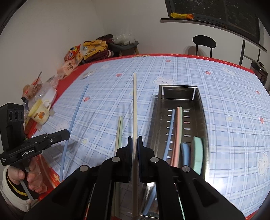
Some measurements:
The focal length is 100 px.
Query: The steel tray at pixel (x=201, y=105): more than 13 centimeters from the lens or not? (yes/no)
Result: yes
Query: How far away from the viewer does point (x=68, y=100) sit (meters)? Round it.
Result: about 0.39 meters
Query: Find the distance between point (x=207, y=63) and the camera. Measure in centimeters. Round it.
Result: about 34 centimeters
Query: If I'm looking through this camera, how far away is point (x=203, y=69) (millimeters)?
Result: about 317 millimeters
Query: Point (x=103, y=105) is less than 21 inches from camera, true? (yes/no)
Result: yes
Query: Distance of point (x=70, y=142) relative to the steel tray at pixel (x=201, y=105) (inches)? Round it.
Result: about 13 inches
